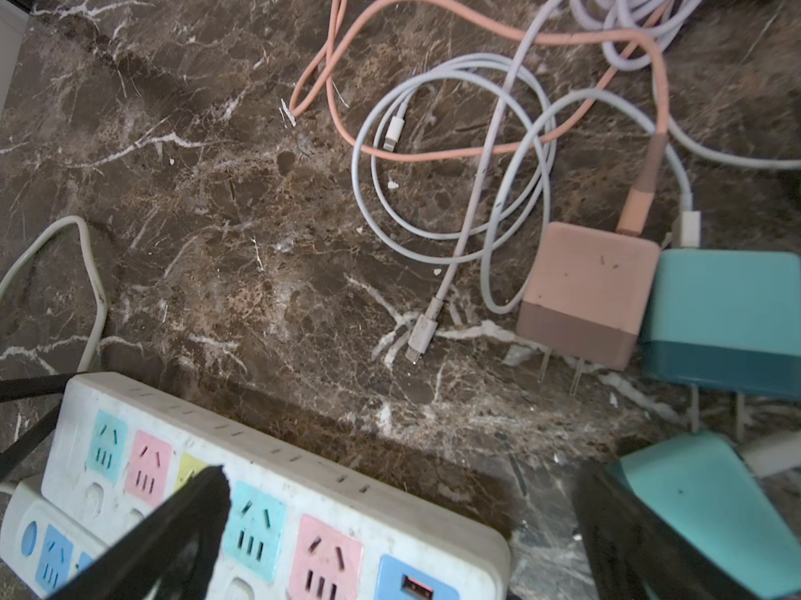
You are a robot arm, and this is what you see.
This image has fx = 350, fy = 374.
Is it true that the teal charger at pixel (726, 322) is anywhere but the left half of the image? yes
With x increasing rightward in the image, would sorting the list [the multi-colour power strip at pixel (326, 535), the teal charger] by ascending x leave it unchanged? yes
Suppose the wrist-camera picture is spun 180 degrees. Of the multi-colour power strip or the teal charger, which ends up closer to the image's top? the multi-colour power strip
